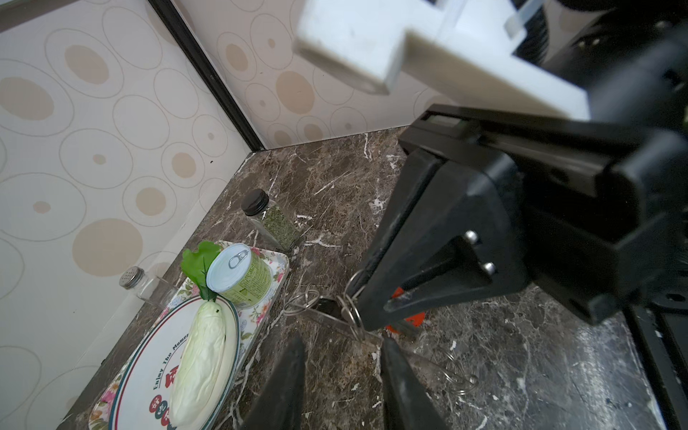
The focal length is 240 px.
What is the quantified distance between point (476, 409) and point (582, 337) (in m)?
0.117

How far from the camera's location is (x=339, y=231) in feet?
1.332

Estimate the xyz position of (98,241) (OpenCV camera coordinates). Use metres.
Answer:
(-0.459, 0.047, 0.453)

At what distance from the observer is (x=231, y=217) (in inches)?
21.62

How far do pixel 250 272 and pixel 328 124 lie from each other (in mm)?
452

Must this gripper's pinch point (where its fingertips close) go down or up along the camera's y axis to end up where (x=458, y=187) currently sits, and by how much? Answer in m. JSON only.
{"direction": "up", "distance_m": 0.059}

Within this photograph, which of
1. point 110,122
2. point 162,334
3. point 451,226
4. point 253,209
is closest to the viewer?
point 451,226

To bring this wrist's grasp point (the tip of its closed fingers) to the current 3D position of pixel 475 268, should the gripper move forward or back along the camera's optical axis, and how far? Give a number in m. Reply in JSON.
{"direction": "forward", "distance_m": 0.021}

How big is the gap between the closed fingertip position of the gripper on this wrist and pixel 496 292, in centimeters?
7.5

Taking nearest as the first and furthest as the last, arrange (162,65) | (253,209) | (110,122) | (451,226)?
(451,226), (253,209), (110,122), (162,65)

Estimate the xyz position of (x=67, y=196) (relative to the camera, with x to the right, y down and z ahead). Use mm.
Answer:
(-477, -30, 416)

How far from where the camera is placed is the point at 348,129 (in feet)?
2.151

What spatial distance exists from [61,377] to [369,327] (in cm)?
60.3

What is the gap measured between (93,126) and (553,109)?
65.9cm

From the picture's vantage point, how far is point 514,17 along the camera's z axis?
0.264 feet

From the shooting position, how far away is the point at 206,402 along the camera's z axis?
0.283 metres

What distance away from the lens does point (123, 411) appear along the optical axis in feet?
1.054

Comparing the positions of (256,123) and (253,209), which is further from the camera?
(256,123)

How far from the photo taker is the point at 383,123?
611mm

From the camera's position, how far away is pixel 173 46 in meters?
0.569

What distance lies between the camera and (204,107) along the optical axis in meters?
0.639

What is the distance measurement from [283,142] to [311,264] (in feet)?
1.600

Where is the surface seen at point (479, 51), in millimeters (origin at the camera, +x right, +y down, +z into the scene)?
(37, -41, 63)

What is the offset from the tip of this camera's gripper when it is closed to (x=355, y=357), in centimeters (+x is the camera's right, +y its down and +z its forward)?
(1.6, 10.5, 18.5)

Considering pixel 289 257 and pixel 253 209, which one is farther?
pixel 289 257

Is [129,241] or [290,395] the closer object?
[290,395]

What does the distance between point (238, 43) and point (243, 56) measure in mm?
26
